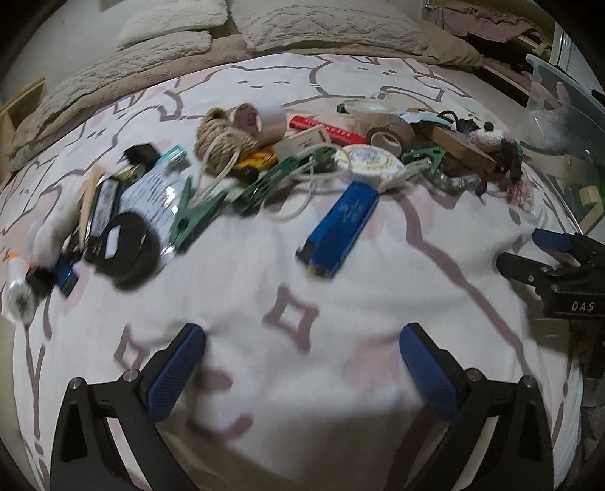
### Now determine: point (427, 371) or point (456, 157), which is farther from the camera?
point (456, 157)

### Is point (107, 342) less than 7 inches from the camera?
yes

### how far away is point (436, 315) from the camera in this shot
4.2 inches

